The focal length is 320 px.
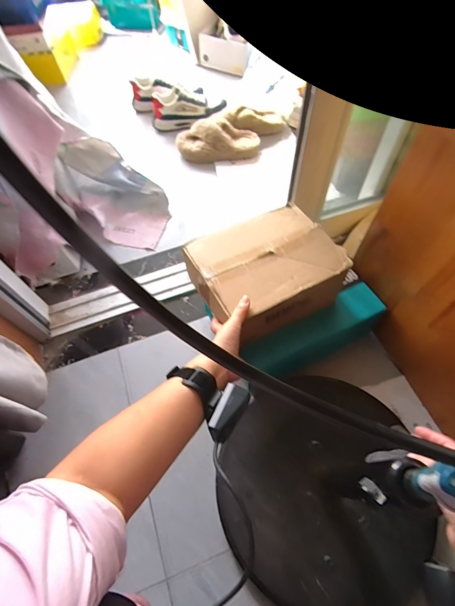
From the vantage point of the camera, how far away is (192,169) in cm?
112.6

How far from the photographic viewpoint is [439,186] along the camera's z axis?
1.492 ft

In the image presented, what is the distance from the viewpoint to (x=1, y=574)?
0.195 metres

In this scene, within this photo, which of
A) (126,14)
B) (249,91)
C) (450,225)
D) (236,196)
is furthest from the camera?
(126,14)

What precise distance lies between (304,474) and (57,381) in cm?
55.5

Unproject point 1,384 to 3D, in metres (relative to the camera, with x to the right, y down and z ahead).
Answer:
(-0.342, 0.124, 0.483)

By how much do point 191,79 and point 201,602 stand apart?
1.711 m

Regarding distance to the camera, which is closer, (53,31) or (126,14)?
(53,31)

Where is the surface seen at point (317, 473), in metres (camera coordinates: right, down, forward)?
(0.160, 0.304, 0.564)

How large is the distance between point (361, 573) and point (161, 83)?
152.7cm

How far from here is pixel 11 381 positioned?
0.500 m

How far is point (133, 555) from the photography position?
0.554 meters

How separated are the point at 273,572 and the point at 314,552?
73 millimetres

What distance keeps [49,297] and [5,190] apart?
1.081 feet

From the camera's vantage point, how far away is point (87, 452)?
308mm

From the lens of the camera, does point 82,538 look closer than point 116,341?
Yes

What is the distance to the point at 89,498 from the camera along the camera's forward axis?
0.873 feet

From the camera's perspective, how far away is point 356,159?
0.921 m

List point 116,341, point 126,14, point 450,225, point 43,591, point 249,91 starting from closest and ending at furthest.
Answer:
point 43,591
point 450,225
point 116,341
point 249,91
point 126,14

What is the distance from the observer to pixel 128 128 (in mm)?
1309

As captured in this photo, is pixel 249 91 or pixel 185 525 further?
pixel 249 91

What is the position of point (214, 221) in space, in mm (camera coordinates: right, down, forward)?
(-40, -259, 1005)

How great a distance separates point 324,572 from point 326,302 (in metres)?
0.448
